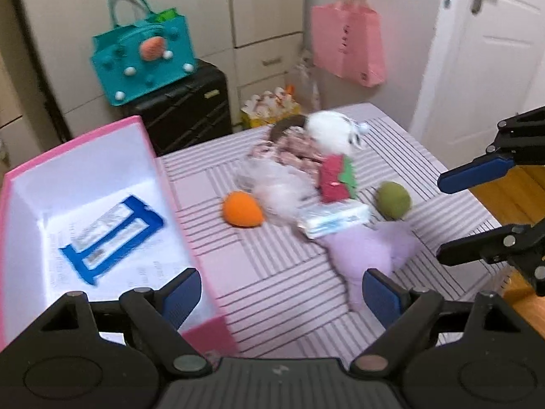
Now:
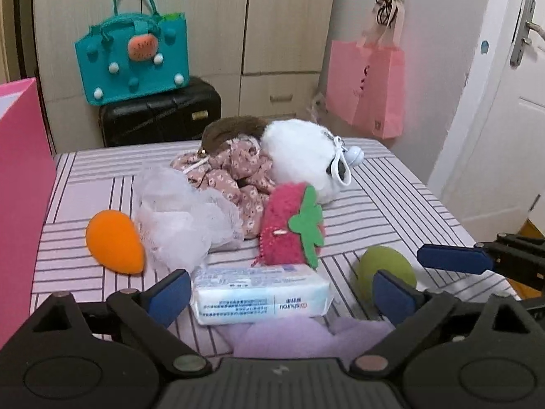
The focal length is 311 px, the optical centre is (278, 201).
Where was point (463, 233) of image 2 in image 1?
[439, 165]
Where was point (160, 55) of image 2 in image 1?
[169, 52]
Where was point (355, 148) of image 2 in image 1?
[363, 124]
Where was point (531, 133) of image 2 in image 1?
[500, 64]
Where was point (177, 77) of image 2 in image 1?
[186, 66]
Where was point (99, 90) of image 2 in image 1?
[120, 93]
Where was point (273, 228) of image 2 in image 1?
[330, 182]
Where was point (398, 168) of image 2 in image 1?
[389, 124]
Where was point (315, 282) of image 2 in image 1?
[360, 206]
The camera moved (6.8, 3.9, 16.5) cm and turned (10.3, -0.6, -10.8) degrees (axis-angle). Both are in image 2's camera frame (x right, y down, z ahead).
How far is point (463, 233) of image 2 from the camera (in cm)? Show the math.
In image 1: (439, 165)
Lens distortion: too large to triangulate
Estimated depth: about 28.8 cm
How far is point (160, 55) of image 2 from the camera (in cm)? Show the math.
In image 1: (169, 52)
Lens distortion: too large to triangulate
Estimated depth: about 69.9 cm
